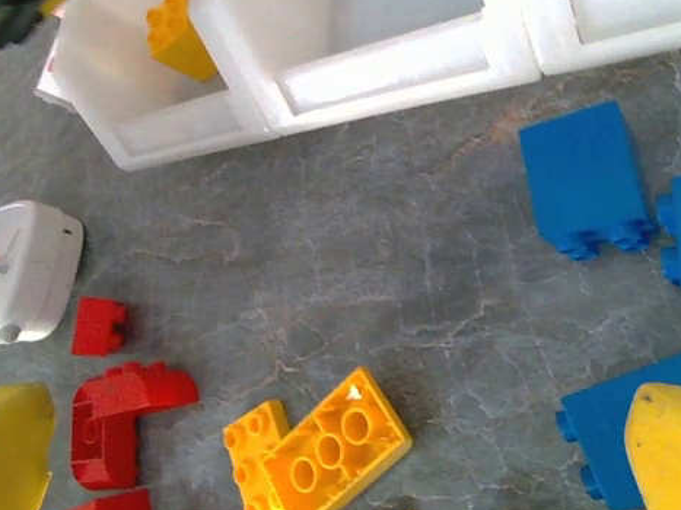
Camera's view: is leftward or rightward the way to push the blue lego located at (x=582, y=165) so it ends up touching the yellow brick located at (x=352, y=439)? Answer in JSON.
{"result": "leftward"}
If the yellow brick located at (x=352, y=439) were stacked directly on top of the blue lego located at (x=582, y=165), which way would the yellow brick located at (x=352, y=439) have to shift sideways in the image: right or left? Answer in JSON.
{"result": "right"}
